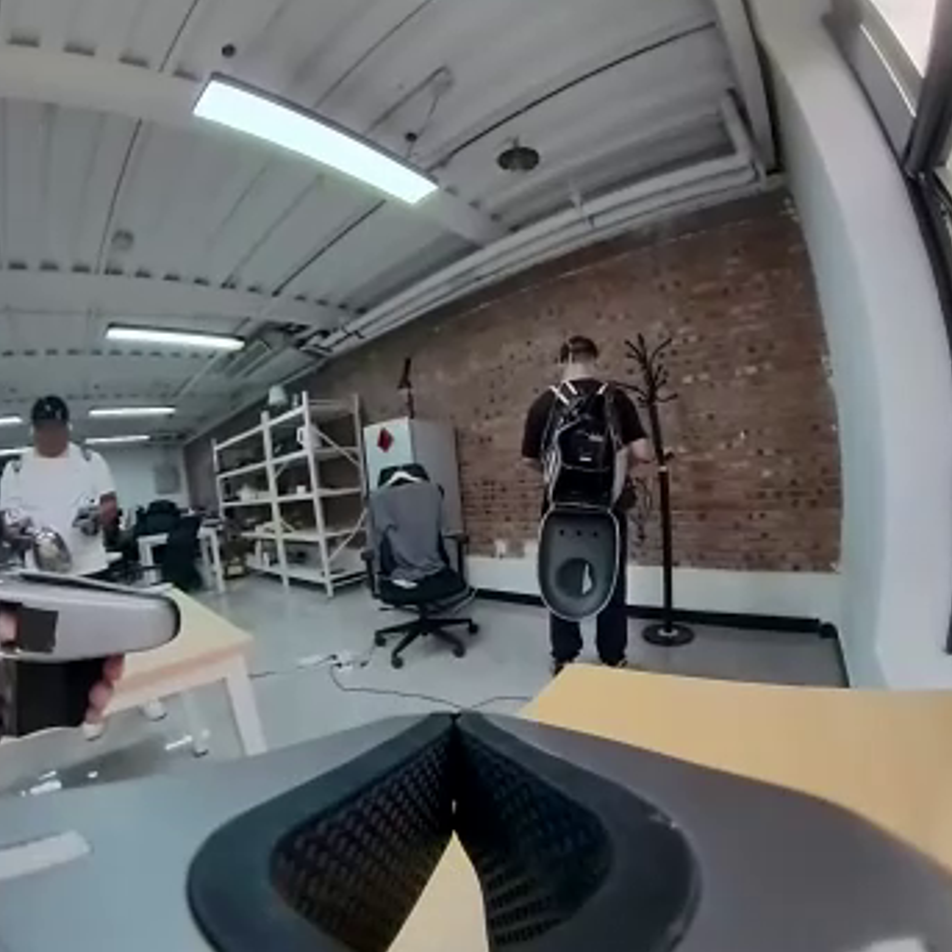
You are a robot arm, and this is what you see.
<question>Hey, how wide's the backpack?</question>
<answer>About 0.30 m.</answer>
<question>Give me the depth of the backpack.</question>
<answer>About 1.70 m.</answer>
